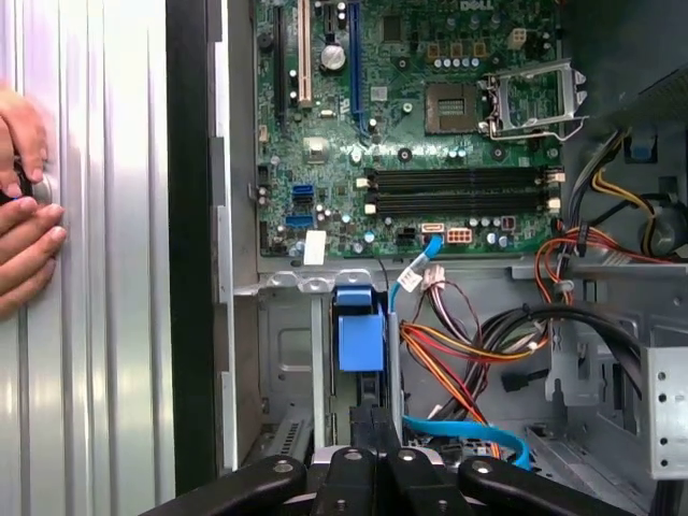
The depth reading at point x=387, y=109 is 34.4 cm.
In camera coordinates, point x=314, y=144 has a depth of 34.4 cm.
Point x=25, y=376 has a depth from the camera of 37.1 cm.
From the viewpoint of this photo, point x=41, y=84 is 36.9 cm away.
